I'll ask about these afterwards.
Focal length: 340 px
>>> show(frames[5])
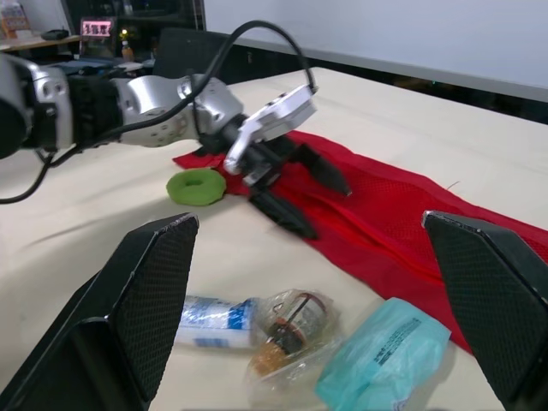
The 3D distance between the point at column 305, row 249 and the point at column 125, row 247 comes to 25.0 centimetres.
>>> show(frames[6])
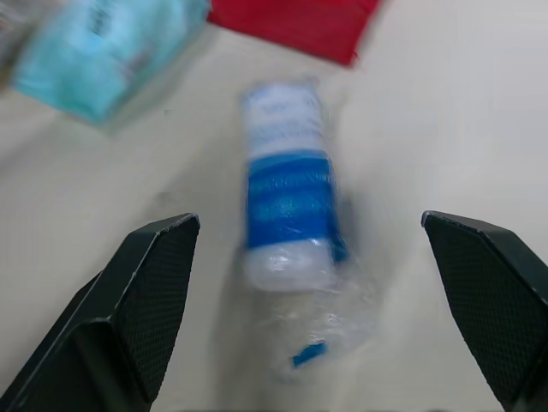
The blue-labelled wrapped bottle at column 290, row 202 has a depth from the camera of 11.9 centimetres.
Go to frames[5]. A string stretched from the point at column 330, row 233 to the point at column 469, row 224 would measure 24.0 centimetres.
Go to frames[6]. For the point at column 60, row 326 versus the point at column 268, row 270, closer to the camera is the point at column 60, row 326.
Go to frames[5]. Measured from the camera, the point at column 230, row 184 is 40.0 centimetres away.
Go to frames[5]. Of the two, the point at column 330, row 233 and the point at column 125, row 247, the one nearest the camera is the point at column 125, row 247.
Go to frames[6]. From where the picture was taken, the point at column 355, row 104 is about 16.3 centimetres away.
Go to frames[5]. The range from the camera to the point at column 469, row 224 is 8.2 centimetres.
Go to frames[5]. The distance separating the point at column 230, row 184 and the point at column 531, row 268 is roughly 35.2 centimetres.
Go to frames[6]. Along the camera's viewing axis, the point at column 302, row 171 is 12.5 centimetres out.
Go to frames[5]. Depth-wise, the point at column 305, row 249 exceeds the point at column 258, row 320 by 8.5 centimetres.
